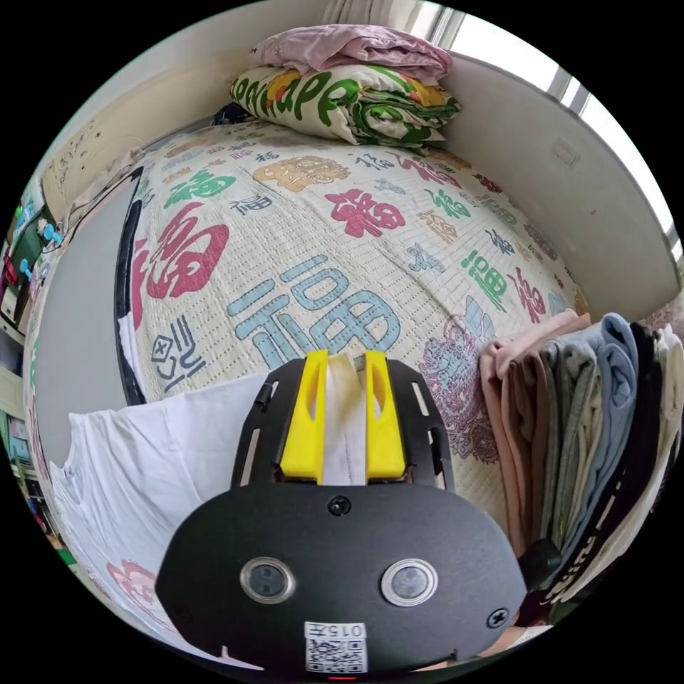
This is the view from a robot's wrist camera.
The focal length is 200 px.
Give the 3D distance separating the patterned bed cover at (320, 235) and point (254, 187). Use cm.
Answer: 24.2 centimetres or so.
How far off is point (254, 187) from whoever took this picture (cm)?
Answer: It's about 32.8 centimetres away.
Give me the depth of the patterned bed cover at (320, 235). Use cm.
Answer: Looks like 29.0 centimetres.
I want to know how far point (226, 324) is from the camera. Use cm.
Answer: Roughly 21.8 centimetres from the viewpoint.
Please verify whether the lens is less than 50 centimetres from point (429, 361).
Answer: yep
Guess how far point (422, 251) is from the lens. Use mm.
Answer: About 314 millimetres from the camera.
